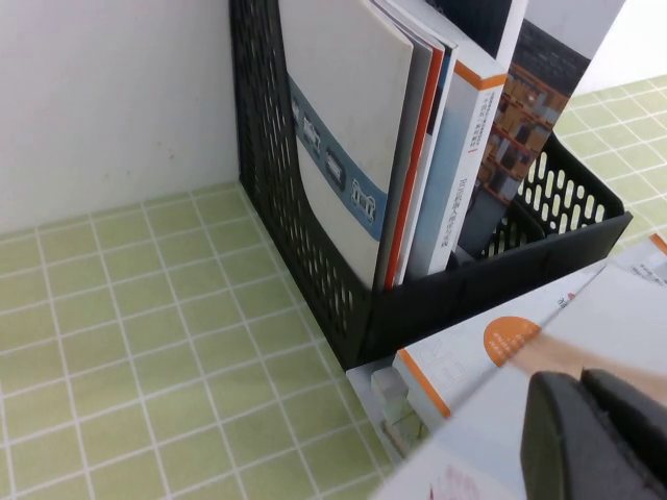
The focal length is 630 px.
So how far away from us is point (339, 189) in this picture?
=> 442 mm
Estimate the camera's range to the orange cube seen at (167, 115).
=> No orange cube in view, so I can't say.
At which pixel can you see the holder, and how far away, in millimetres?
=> (303, 240), 546 mm
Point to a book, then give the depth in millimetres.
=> (490, 449), 381 mm
